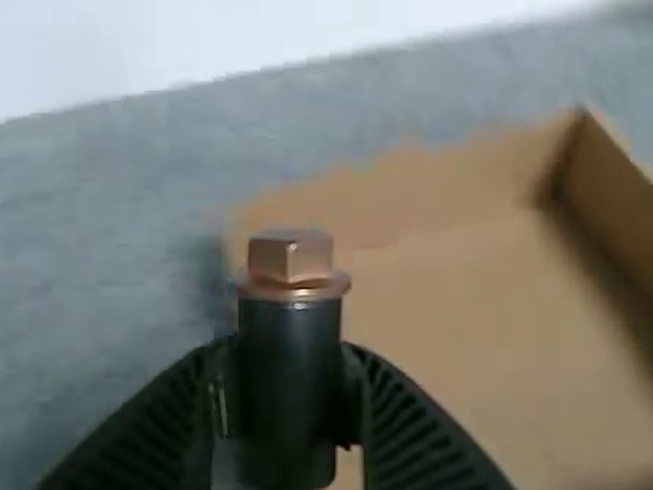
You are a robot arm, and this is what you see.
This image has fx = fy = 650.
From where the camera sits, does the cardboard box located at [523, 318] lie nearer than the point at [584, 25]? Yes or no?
yes
